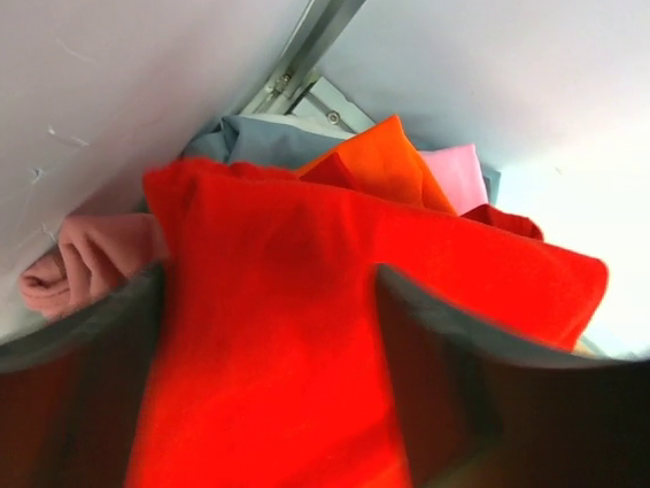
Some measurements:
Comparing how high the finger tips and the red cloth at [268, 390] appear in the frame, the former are higher.
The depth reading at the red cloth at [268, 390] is 14.2 centimeters.
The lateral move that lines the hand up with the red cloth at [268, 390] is 0.2 centimeters left.
